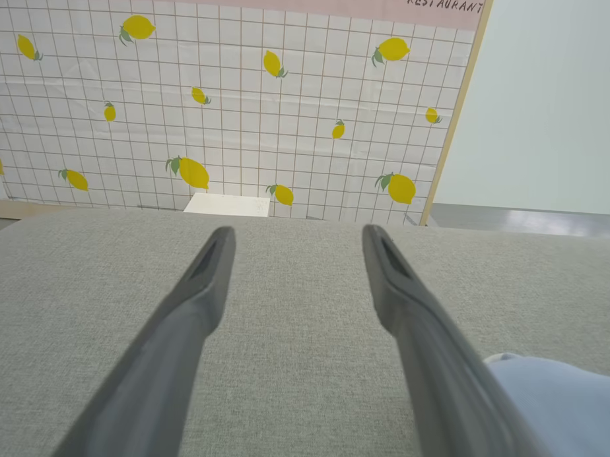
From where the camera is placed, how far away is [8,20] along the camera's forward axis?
645 mm

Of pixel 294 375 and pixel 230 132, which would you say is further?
pixel 230 132

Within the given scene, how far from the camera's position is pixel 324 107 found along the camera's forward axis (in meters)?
0.80

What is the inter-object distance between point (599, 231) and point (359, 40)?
3.950ft

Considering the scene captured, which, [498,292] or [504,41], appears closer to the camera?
[498,292]

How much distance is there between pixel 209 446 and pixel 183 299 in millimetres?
147

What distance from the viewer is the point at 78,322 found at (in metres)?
0.24

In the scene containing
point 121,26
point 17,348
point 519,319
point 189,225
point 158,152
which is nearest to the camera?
point 17,348

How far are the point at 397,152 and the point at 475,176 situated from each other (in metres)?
0.39

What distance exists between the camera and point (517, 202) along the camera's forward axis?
3.766ft

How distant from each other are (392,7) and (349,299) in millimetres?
705

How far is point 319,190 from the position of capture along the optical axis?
91.9cm

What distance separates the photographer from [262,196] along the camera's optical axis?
0.92 meters

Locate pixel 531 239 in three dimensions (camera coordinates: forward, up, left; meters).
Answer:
(0.441, -0.015, -0.302)

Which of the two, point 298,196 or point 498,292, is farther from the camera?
point 298,196

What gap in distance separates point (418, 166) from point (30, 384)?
0.90m

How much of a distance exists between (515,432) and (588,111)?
1310 mm

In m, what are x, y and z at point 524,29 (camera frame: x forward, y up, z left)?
(0.855, 0.542, -0.596)

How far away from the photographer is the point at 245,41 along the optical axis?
27.85 inches

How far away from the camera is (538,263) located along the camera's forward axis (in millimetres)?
375

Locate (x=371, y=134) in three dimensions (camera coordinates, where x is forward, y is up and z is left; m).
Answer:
(0.839, 0.247, -0.172)

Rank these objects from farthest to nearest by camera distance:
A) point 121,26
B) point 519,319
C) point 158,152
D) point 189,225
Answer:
1. point 158,152
2. point 121,26
3. point 189,225
4. point 519,319

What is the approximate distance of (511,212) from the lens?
1.18 metres
